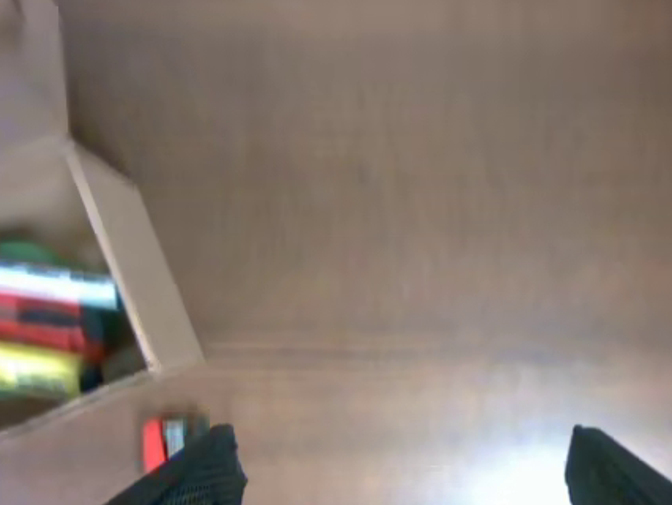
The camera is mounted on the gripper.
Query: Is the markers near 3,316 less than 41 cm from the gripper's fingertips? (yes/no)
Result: Yes
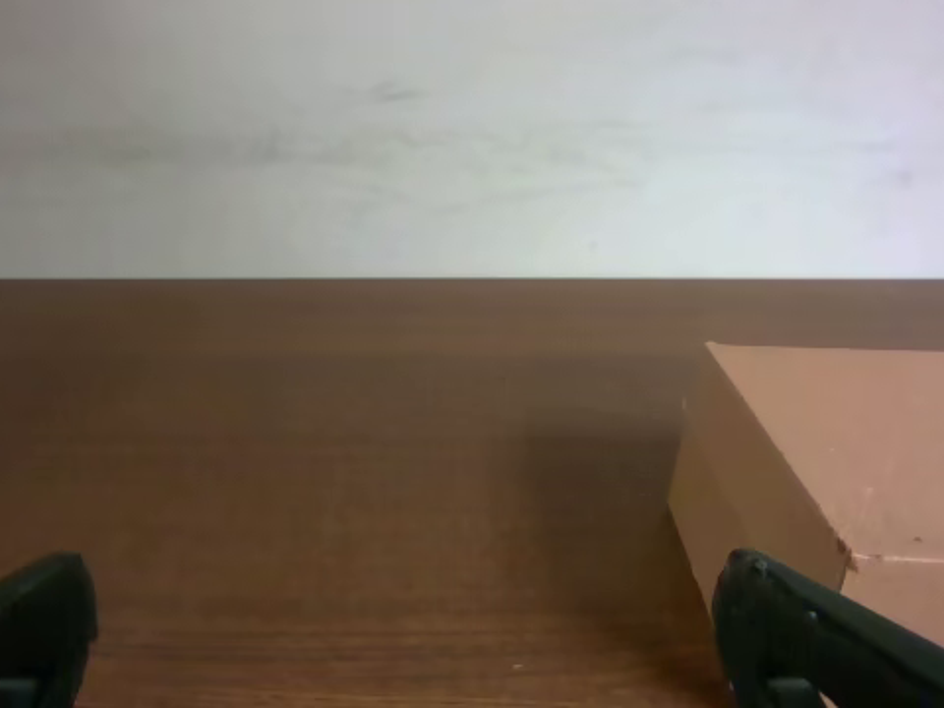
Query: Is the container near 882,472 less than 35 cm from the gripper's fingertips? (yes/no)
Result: Yes
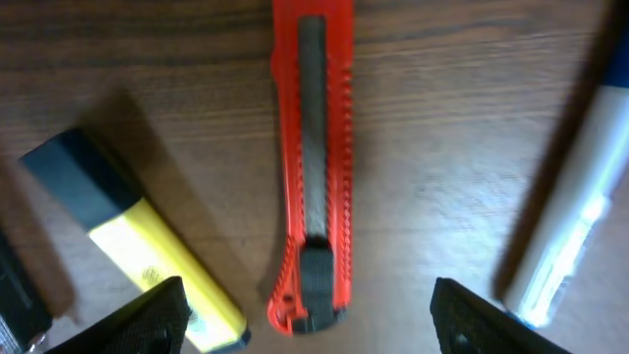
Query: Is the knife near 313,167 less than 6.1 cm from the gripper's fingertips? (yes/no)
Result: Yes
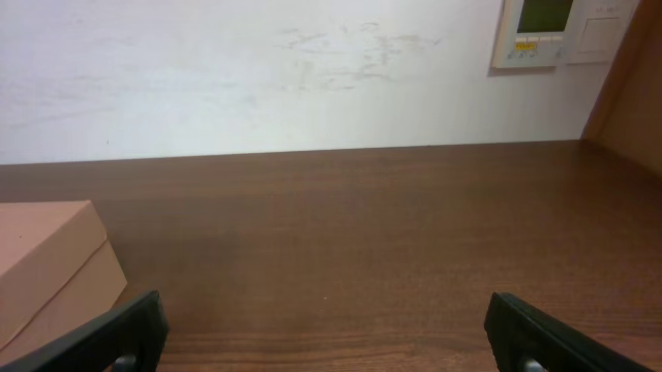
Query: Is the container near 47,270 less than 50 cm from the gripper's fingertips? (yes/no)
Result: Yes
